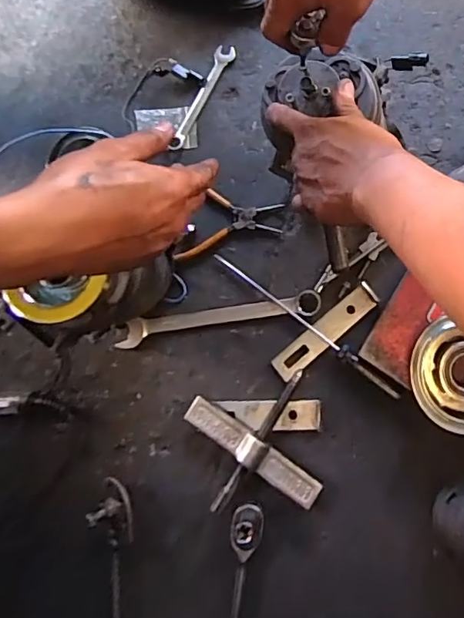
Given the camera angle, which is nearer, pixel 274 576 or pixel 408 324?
pixel 408 324

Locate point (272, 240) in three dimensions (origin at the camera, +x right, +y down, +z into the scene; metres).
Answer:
(0.055, -0.097, 0.664)

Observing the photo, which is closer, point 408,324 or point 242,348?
point 408,324

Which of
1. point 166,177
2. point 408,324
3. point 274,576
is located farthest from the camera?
point 274,576

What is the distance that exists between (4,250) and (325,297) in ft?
1.341

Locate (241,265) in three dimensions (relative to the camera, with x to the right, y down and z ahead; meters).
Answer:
(0.016, -0.066, 0.670)

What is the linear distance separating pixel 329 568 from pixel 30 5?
0.856 metres

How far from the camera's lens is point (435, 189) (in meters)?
0.269

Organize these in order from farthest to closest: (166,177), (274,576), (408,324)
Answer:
(274,576) → (408,324) → (166,177)

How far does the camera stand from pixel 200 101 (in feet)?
2.226

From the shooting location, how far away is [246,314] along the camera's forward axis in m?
0.668

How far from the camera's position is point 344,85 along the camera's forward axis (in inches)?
15.76

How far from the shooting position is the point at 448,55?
596 mm

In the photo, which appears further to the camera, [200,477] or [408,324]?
[200,477]

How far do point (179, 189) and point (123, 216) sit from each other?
39 millimetres

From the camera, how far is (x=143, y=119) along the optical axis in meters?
0.679

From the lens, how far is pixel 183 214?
0.348 metres

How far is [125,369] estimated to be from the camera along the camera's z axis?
709mm

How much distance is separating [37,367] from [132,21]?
19.18 inches

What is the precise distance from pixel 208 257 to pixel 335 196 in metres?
0.329

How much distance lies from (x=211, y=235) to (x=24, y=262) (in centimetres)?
37.3

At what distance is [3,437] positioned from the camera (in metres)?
0.746

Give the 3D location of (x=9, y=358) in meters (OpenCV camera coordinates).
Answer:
(-0.273, 0.039, 0.783)
